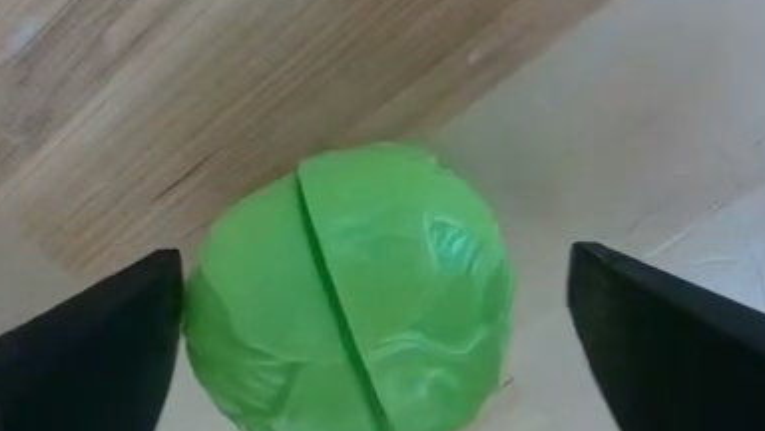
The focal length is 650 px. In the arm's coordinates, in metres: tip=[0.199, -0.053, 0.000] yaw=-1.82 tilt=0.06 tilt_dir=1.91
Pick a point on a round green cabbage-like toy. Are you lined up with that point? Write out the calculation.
Round green cabbage-like toy: at (353, 284)
Spot straight below the gripper: (372, 274)
Gap right in the picture ~ -0.004 m
Gap up in the picture ~ 0.010 m
Picture right, in the arm's axes = (cos(yaw), sin(yaw)) = (cos(-1.82), sin(-1.82)) = (-0.247, -0.969)
Picture up, in the arm's axes = (-sin(yaw), cos(yaw)) = (0.969, -0.247)
Move = gap right * picture right + gap up * picture up = -0.004 * (-0.247, -0.969) + 0.010 * (0.969, -0.247) = (0.011, 0.001) m
New position = tip + move = (0.199, -0.053) + (0.011, 0.001) = (0.210, -0.052) m
Length of the move = sqrt(0.011**2 + 0.001**2) = 0.011 m
Lined up (within 0.02 m)? 0.011 < 0.02, so yes
